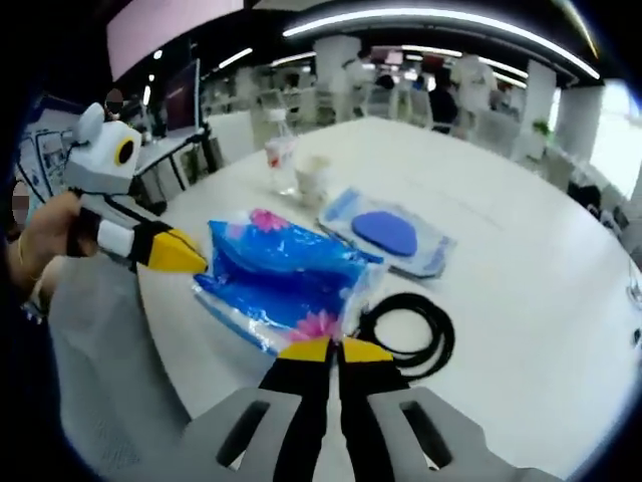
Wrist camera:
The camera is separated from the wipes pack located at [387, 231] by 13 inches.
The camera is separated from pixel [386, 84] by 85 inches.
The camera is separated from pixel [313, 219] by 15 inches.
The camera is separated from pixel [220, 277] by 6 inches.
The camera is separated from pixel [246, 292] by 5 inches.
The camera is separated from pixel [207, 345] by 8 inches.
